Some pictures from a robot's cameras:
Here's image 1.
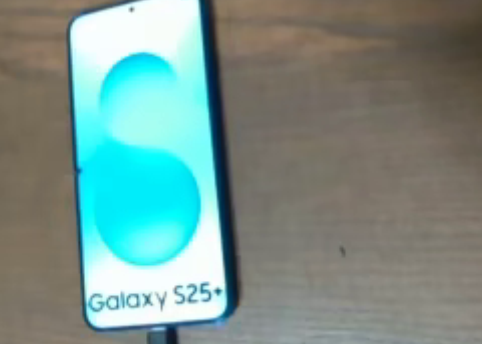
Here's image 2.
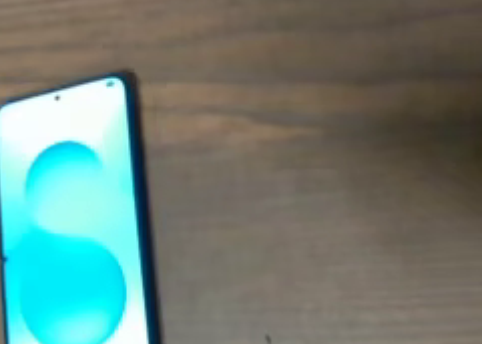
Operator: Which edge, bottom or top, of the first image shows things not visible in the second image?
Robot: bottom
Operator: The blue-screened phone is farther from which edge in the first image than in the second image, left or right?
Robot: left
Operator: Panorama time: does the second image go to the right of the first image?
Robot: yes
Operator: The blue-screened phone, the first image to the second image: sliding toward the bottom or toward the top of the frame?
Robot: toward the bottom
